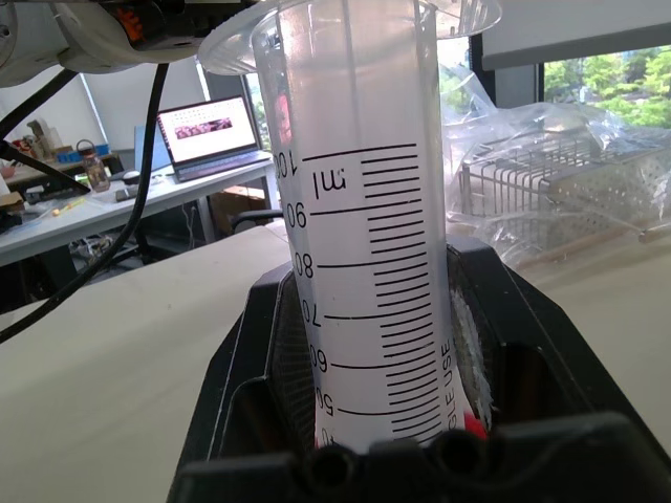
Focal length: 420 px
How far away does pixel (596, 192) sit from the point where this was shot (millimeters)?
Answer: Its depth is about 286 mm.
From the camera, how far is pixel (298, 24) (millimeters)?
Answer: Approximately 72 mm.
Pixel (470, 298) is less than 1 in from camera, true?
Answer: No.
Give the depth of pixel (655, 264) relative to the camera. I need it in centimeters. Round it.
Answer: Estimated at 32 cm.
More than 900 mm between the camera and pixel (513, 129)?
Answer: No.
